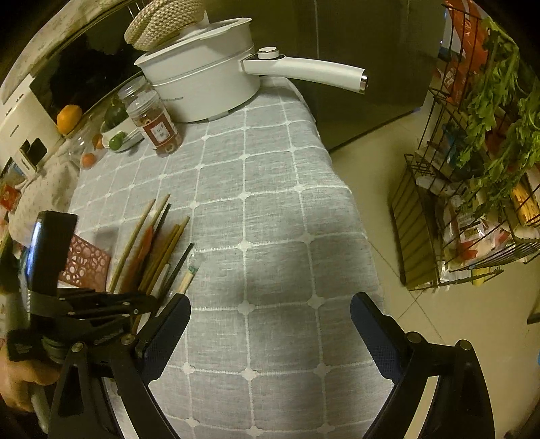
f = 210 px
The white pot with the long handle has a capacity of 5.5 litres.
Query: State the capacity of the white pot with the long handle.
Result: The white pot has a capacity of 5.5 litres.
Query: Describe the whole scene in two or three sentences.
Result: A grey worktop with a pale grid pattern runs through a kitchen, with a white lidded pot, glass jars and several slender sticks or utensils on it. A dark wire rack holding leafy greens and other items stands to the right above a beige tiled floor. Black gripper fingers and a camera-like device appear in the lower part of the view.
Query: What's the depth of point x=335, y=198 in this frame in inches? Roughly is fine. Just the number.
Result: 10
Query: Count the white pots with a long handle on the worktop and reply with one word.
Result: One
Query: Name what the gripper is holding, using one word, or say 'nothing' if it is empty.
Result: Nothing
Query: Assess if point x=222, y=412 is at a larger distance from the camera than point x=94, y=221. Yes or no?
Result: no
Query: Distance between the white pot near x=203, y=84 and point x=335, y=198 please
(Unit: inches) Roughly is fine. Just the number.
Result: 11
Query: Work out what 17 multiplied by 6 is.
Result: 17 multiplied by 6 is 102.
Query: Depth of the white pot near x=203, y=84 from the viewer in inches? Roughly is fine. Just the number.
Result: 11
